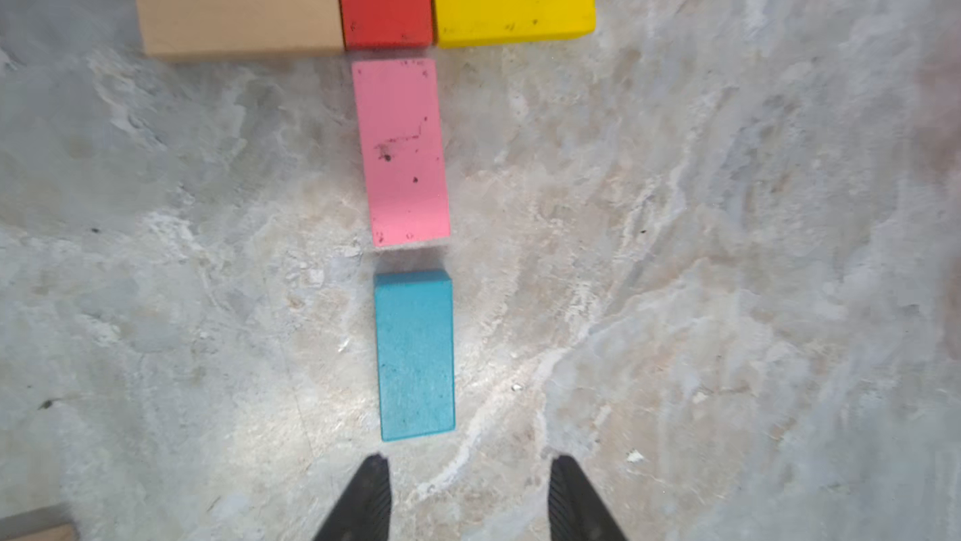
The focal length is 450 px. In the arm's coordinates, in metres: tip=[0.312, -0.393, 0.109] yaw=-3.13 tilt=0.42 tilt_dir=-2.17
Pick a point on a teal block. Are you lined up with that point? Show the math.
Teal block: pixel (411, 297)
Spot straight below the gripper: (421, 327)
Error right in the image ≈ -0.003 m
Error up in the image ≈ 0.012 m
Image right, in the arm's axes = (cos(yaw), sin(yaw)) = (cos(-3.13), sin(-3.13)) = (-1.000, -0.012)
Image up, in the arm's axes = (-sin(yaw), cos(yaw)) = (0.012, -1.000)
Move = error right × image right + error up × image up = -0.003 × (-1.000, -0.012) + 0.012 × (0.012, -1.000) = (0.003, -0.012) m
Goal = tip + move = (0.312, -0.393) + (0.003, -0.012) = (0.315, -0.405) m
Length of the move = √(0.003² + (-0.012)²) = 0.012 m
Lined up (within 0.02 m)? 0.012 < 0.02, so yes
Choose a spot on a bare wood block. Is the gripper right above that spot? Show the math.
Bare wood block: pixel (226, 1)
Spot straight below the gripper: (421, 327)
Error right in the image ≈ -0.059 m
Error up in the image ≈ 0.106 m
Image right, in the arm's axes = (cos(yaw), sin(yaw)) = (cos(-3.13), sin(-3.13)) = (-1.000, -0.012)
Image up, in the arm's axes = (-sin(yaw), cos(yaw)) = (0.012, -1.000)
Move = error right × image right + error up × image up = -0.059 × (-1.000, -0.012) + 0.106 × (0.012, -1.000) = (0.060, -0.105) m
Goal = tip + move = (0.312, -0.393) + (0.060, -0.105) = (0.372, -0.498) m
Length of the move = √(0.060² + (-0.105)²) = 0.121 m
Lined up (within 0.02 m)? 0.121 ≥ 0.02, so no
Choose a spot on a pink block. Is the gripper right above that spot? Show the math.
Pink block: pixel (397, 108)
Spot straight below the gripper: (421, 327)
Error right in the image ≈ -0.007 m
Error up in the image ≈ 0.076 m
Image right, in the arm's axes = (cos(yaw), sin(yaw)) = (cos(-3.13), sin(-3.13)) = (-1.000, -0.012)
Image up, in the arm's axes = (-sin(yaw), cos(yaw)) = (0.012, -1.000)
Move = error right × image right + error up × image up = -0.007 × (-1.000, -0.012) + 0.076 × (0.012, -1.000) = (0.008, -0.076) m
Goal = tip + move = (0.312, -0.393) + (0.008, -0.076) = (0.320, -0.469) m
Length of the move = √(0.008² + (-0.076)²) = 0.076 m
Lined up (within 0.02 m)? 0.076 ≥ 0.02, so no
